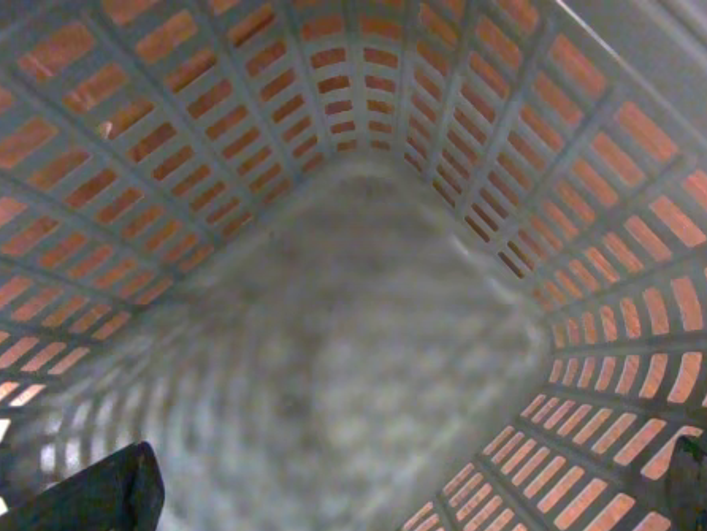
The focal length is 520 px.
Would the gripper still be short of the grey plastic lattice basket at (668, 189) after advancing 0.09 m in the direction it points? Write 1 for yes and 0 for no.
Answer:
1
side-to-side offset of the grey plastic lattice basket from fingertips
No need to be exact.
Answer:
0.09 m to the right
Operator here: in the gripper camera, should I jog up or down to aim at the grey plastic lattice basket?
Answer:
up
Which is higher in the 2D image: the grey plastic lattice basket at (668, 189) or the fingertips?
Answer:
the grey plastic lattice basket at (668, 189)
